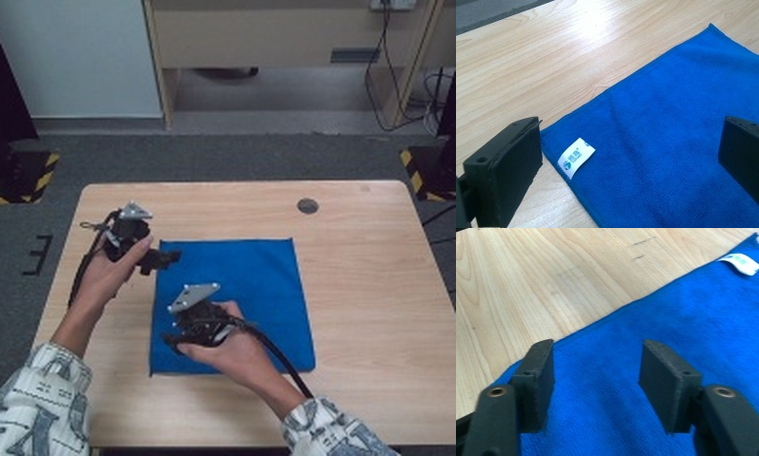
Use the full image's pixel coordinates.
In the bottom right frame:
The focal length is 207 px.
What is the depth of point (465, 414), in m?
0.149
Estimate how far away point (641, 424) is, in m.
0.137
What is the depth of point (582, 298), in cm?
19.8
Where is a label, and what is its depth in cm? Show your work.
Position in the image: (743, 263)
Opposite edges: (727, 254), (756, 271)
Span in pixels = √((756 − 727)² + (271 − 254)²) = 34 px
Physical span ≈ 3.1 cm
Distance = focal length × physical span / span in pixels = 207 × 3.1 / 34 = 18.9 cm
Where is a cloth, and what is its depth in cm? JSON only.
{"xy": [684, 323], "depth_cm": 17.5}
